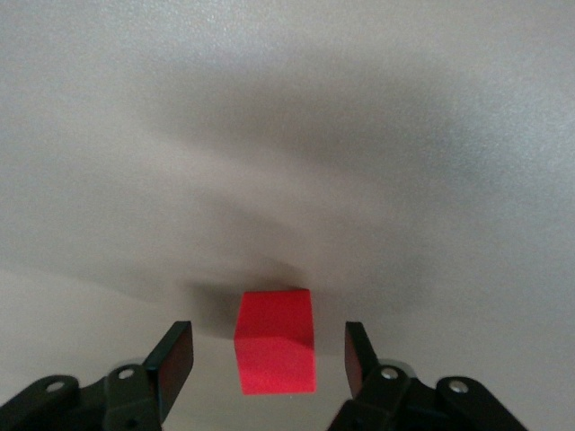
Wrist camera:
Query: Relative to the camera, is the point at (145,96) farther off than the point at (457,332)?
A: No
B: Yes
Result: A
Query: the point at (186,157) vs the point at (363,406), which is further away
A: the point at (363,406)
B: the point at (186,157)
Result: B
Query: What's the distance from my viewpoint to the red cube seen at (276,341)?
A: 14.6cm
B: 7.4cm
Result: A
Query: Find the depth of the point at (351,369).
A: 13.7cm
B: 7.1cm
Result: A
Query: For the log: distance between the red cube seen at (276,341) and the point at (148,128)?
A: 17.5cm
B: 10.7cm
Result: B
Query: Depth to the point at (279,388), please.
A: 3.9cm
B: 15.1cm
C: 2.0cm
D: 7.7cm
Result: B
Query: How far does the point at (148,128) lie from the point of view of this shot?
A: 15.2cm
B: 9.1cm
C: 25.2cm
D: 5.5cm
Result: A
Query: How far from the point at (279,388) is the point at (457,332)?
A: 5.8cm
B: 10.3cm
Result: B
